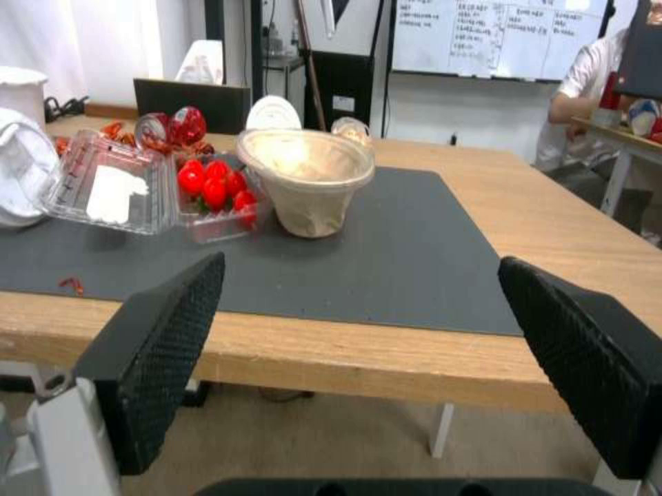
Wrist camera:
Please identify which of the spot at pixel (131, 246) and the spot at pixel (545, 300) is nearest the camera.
The spot at pixel (545, 300)
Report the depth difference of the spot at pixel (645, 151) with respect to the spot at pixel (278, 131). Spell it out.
Five hundred ninety-eight millimetres
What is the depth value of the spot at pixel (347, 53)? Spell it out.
Two thousand five hundred sixty-eight millimetres
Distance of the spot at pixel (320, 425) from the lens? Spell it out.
One thousand one hundred seven millimetres
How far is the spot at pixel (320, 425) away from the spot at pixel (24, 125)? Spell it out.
Nine hundred eighty-three millimetres
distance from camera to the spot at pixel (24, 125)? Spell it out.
Three hundred eighteen millimetres
